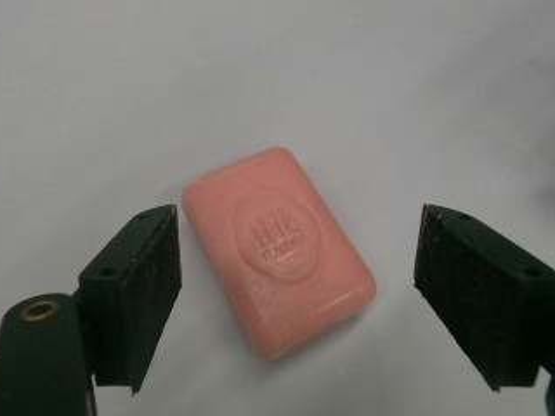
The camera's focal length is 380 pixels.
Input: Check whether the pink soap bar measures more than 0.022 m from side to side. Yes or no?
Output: yes
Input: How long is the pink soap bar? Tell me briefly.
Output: Maybe 0.075 m.
